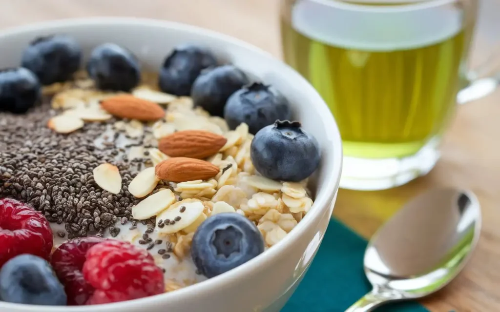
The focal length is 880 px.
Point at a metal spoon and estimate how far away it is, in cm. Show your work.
Position in the image: (420, 247)
Edges: (345, 311), (474, 195)
Span in the image = √((474 - 345)² + (311 - 195)²) = 173 px
Physical span ≈ 5.4 cm
Depth = focal length · physical span / span in the image = 880 · 5.4 / 173 = 27.5 cm
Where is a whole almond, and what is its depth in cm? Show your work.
Position in the image: (191, 144)
Edges: (158, 145), (226, 141)
Span in the image = √((226 - 158)² + (145 - 141)²) = 68 px
Physical span ≈ 2.0 cm
Depth = focal length · physical span / span in the image = 880 · 2.0 / 68 = 25.9 cm
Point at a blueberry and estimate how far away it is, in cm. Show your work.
Position in the image: (225, 243)
Edges: (192, 258), (257, 228)
Span in the image = √((257 - 192)² + (258 - 228)²) = 72 px
Physical span ≈ 1.8 cm
Depth = focal length · physical span / span in the image = 880 · 1.8 / 72 = 22.0 cm
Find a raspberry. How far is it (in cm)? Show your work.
Position in the image: (121, 272)
Edges: (83, 265), (162, 281)
Span in the image = √((162 - 83)² + (281 - 265)²) = 81 px
Physical span ≈ 1.9 cm
Depth = focal length · physical span / span in the image = 880 · 1.9 / 81 = 20.6 cm
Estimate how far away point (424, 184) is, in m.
0.30
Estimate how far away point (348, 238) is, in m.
0.28
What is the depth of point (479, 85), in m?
0.31
